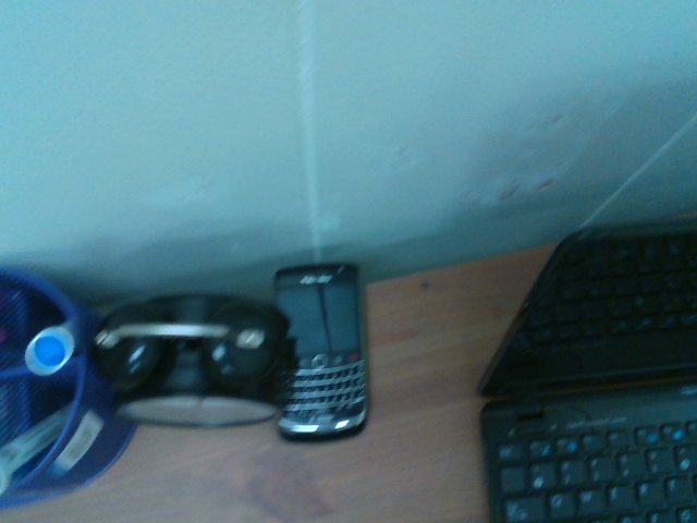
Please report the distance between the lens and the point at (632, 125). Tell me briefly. Roughly 369mm from the viewpoint.
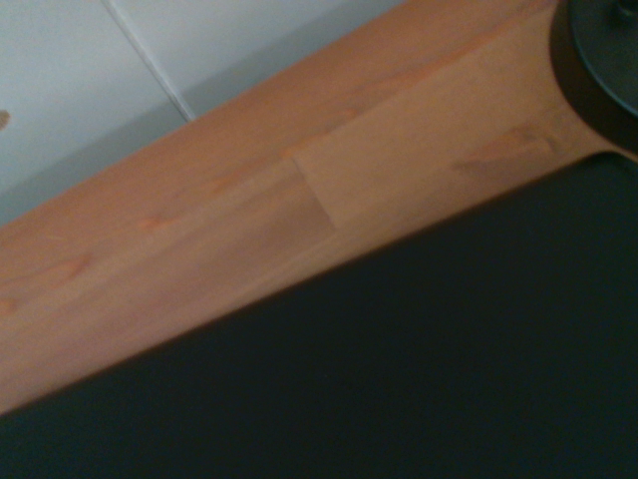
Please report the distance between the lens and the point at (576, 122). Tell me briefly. Roughly 285mm from the viewpoint.
